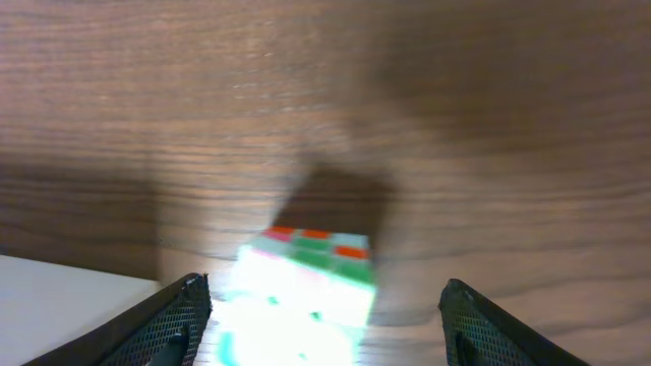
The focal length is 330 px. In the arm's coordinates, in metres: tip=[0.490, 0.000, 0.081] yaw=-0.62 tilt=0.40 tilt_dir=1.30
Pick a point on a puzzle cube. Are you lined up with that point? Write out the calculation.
Puzzle cube: pixel (301, 290)
Where the gripper would land: (337, 260)
Error right in the picture ~ -0.013 m
Error up in the picture ~ -0.009 m
Picture right, in the arm's axes = (cos(yaw), sin(yaw)) = (cos(-0.62), sin(-0.62)) = (0.814, -0.581)
Picture up, in the arm's axes = (-sin(yaw), cos(yaw)) = (0.581, 0.814)
Move = error right * picture right + error up * picture up = -0.013 * (0.814, -0.581) + (-0.009) * (0.581, 0.814) = (-0.016, 0.000) m
Goal = tip + move = (0.490, 0.000) + (-0.016, 0.000) = (0.474, 0.000) m
Length of the move = sqrt((-0.016)**2 + 0.000**2) = 0.016 m
Lined up (within 0.02 m)? 0.016 < 0.02, so yes
